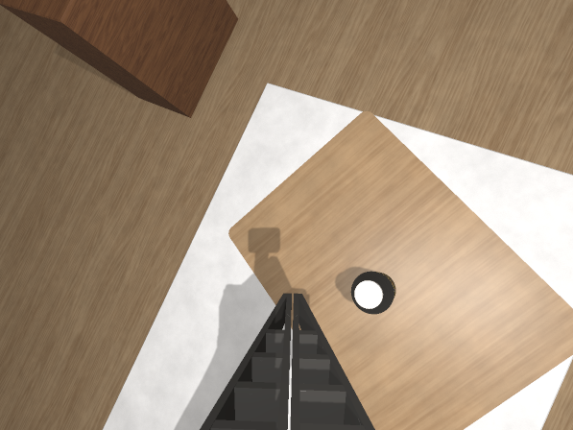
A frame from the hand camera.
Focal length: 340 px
**Question:** Work out how far the bottle at (372, 292) is from the camera's viewpoint. (in cm) Round it.
**Answer:** 36cm

**Question:** Which is nearer in depth, pixel (382, 314) or pixel (152, 34)?
**Answer:** pixel (382, 314)

**Question:** distance camera pixel (143, 18)
(in cm) Round it.
**Answer:** 112cm

**Question:** Pixel (200, 152): more than 84cm from the lens or not? Yes or no?
**Answer:** yes

**Question:** Is pixel (195, 412) or is pixel (212, 65) the farther one from the camera?
**Answer:** pixel (212, 65)

**Question:** Give the 3D distance separating the bottle at (372, 292) and pixel (143, 18). (in cm) Round it.
**Answer:** 120cm

**Question:** Compute the depth of pixel (14, 285) in camera coordinates. (in cm) Round it.
**Answer:** 167cm

**Question:** what is distance between pixel (382, 314) and pixel (200, 152)
(in cm) Round it.
**Answer:** 115cm

